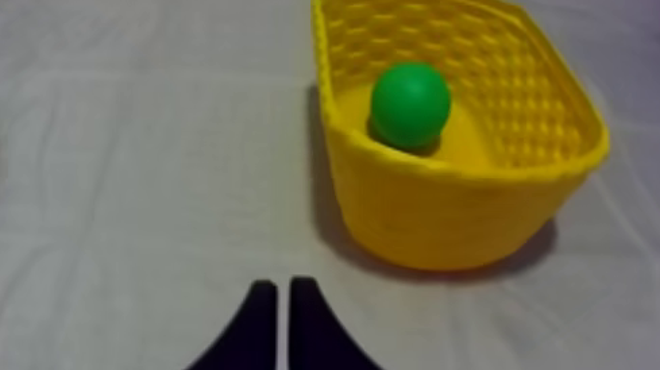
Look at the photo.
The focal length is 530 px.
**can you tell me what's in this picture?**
a yellow woven-look basket with a green ball inside sits on a pale cloth, with the dark tips of a gripper at the bottom edge.

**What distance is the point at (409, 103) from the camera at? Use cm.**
36.4

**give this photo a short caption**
green ball in a yellow basket

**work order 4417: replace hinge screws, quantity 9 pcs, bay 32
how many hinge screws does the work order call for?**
9 pcs

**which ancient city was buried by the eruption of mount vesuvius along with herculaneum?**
pompeii

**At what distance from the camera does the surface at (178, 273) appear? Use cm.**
29.8

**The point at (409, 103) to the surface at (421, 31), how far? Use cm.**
8.9

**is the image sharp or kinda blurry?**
kinda blurry and soft

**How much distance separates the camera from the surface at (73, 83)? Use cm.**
40.7

